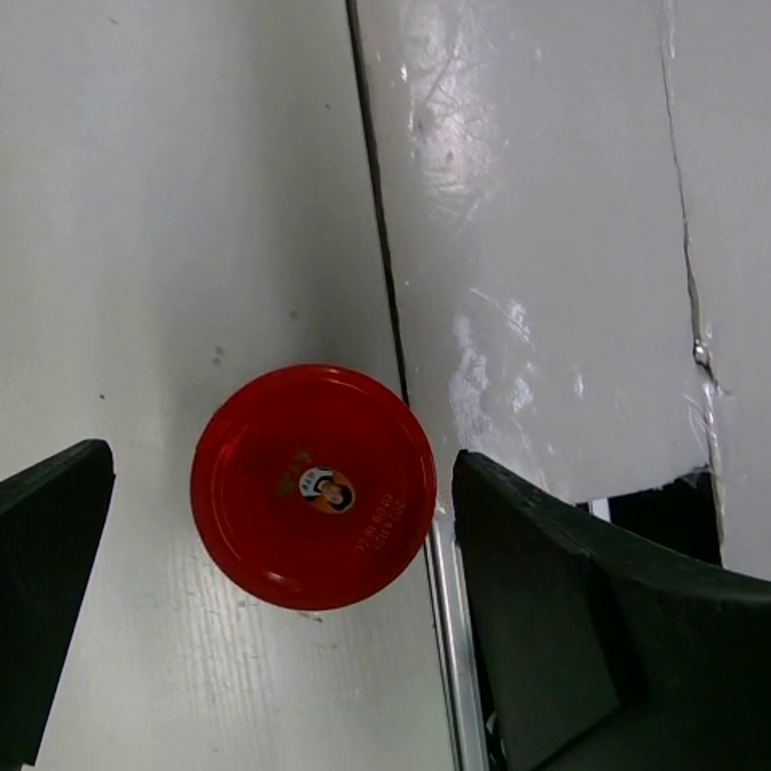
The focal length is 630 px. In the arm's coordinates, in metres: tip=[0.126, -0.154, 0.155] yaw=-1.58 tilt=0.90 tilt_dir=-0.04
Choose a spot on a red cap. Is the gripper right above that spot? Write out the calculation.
Red cap: pixel (314, 487)
Where the gripper would land: (279, 456)
Gap right in the picture ≈ 0.009 m
Gap up in the picture ≈ -0.008 m
Picture right, in the arm's axes = (cos(yaw), sin(yaw)) = (cos(-1.58), sin(-1.58)) = (-0.009, -1.000)
Picture up, in the arm's axes = (-sin(yaw), cos(yaw)) = (1.000, -0.009)
Move = gap right × picture right + gap up × picture up = 0.009 × (-0.009, -1.000) + (-0.008) × (1.000, -0.009) = (-0.008, -0.009) m
New position = tip + move = (0.126, -0.154) + (-0.008, -0.009) = (0.118, -0.163) m
Length of the move = √((-0.008)² + (-0.009)²) = 0.012 m
Lined up (within 0.02 m)? 0.012 < 0.02, so yes
